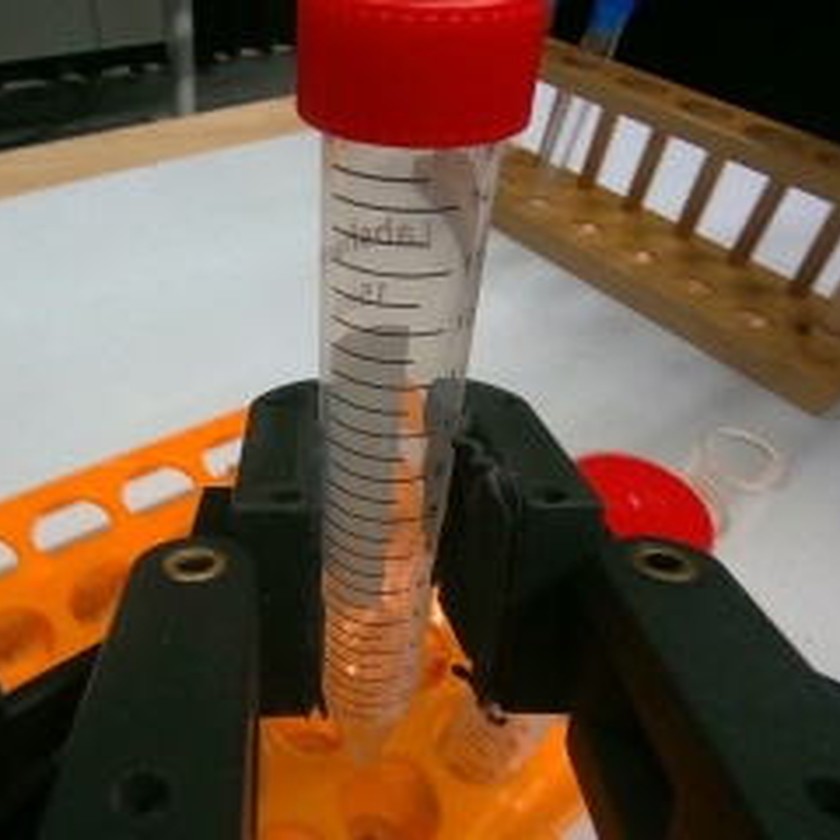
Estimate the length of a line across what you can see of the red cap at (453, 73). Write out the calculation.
Real size ~ 1.9 cm
Edges: (299, 73), (537, 73)
Size in pixels = 537 - 299 = 238 px
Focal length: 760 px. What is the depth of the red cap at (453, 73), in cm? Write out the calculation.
Distance = focal length * real size / size in pixels = 760 * 1.9 / 238 = 6.1 cm
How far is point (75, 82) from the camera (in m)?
2.107
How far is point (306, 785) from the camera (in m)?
0.137
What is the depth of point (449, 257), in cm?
6.6
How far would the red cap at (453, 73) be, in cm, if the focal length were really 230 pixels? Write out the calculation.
Distance = focal length * real size / size in pixels = 230 * 1.9 / 238 = 1.8 cm
